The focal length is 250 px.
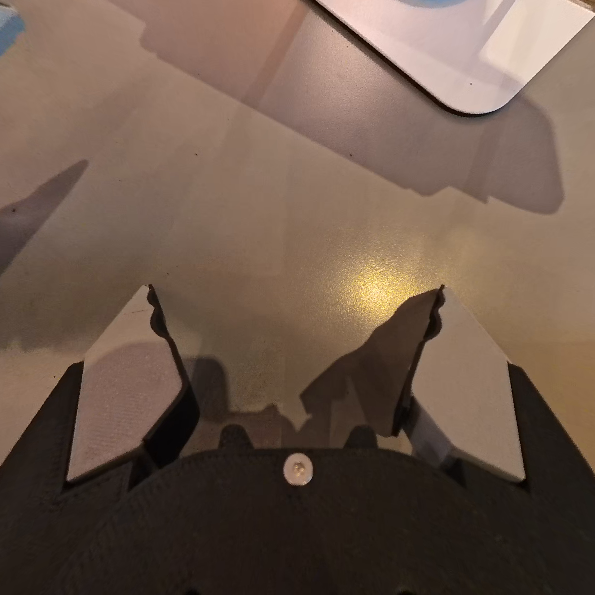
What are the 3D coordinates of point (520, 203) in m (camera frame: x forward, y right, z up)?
(0.150, 0.134, 0.056)

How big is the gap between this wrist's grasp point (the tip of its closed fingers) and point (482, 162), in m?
0.134

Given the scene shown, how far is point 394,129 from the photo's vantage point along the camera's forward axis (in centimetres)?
15.7

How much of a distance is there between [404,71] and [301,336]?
180mm

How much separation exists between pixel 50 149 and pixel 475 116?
264mm

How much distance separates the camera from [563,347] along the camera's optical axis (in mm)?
137

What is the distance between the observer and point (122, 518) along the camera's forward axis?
0.141ft

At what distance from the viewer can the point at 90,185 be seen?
14.8 centimetres

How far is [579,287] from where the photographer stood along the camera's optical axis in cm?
14.2

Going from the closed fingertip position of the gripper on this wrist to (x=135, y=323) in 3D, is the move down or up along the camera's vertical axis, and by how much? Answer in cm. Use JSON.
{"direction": "down", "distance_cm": 2.4}

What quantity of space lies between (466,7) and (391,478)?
0.275m

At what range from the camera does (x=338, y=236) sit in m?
0.146

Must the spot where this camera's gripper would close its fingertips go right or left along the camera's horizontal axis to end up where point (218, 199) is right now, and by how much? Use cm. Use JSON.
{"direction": "left", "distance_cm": 4.7}

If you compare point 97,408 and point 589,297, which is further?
point 589,297

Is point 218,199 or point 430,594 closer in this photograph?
point 430,594

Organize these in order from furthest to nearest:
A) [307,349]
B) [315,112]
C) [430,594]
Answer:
1. [315,112]
2. [307,349]
3. [430,594]

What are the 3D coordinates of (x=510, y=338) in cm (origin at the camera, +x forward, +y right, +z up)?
(13.7, 11.7, -2.3)

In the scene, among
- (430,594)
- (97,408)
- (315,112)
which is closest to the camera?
(430,594)

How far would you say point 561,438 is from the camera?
5.9cm

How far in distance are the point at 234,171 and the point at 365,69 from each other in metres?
0.111

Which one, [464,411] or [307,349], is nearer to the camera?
[464,411]

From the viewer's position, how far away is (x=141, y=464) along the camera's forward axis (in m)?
0.056

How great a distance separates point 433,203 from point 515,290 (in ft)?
0.223

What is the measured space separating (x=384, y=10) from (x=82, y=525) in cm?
28.0

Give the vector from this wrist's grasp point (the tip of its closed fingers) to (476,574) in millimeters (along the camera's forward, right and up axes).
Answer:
(-115, 28, -56)

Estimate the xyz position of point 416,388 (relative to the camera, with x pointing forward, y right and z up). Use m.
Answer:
(0.070, 0.034, -0.026)

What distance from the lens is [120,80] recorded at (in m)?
0.160
